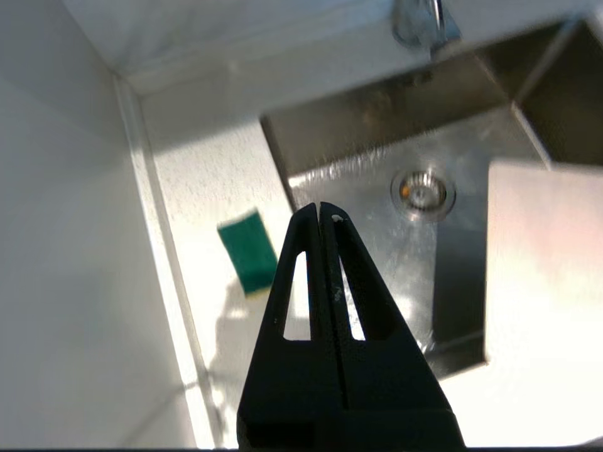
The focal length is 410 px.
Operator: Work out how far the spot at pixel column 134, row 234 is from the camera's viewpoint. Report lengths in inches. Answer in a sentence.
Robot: It's about 16.4 inches away.
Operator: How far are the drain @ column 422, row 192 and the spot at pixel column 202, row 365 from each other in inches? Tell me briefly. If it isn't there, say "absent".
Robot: Around 19.5 inches.
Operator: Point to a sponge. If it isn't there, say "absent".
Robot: column 249, row 251
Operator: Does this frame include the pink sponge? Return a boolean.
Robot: false
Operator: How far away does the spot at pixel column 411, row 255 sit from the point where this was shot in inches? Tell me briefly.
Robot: Depth: 28.3 inches.
